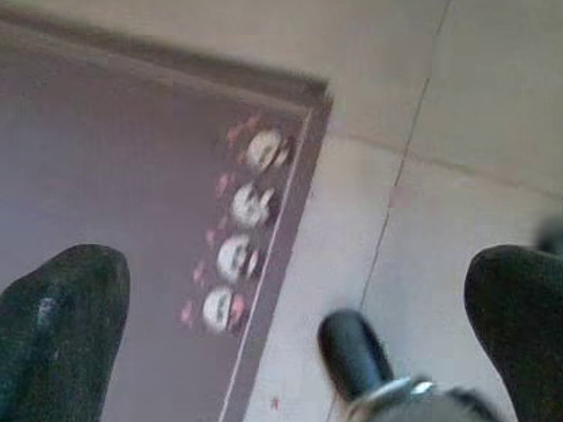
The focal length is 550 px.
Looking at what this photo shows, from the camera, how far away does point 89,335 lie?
80 millimetres

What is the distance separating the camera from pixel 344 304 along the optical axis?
0.644m

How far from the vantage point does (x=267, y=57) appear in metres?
0.659

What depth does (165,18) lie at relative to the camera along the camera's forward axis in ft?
2.182

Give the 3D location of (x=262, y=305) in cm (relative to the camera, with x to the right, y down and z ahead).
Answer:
(-2.3, 11.1, 64.4)

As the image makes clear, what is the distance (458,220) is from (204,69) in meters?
0.347

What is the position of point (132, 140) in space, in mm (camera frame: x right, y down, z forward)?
(-177, -83, 654)

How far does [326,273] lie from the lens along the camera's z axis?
64.6 centimetres

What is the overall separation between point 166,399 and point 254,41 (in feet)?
1.433

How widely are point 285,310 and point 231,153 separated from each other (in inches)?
7.72

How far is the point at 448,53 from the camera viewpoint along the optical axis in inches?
25.92

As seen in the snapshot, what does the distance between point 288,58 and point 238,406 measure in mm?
415

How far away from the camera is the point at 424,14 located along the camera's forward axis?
0.661 metres

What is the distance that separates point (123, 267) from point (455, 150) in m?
0.603

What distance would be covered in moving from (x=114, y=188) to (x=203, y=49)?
0.646 feet

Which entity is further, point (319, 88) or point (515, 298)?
point (319, 88)

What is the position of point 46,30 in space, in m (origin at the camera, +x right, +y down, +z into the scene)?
(-0.287, -0.221, 0.669)

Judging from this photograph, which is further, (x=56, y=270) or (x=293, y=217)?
(x=293, y=217)

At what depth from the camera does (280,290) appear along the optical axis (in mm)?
645

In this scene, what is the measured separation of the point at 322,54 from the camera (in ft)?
2.164

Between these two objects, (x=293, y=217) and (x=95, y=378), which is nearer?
(x=95, y=378)
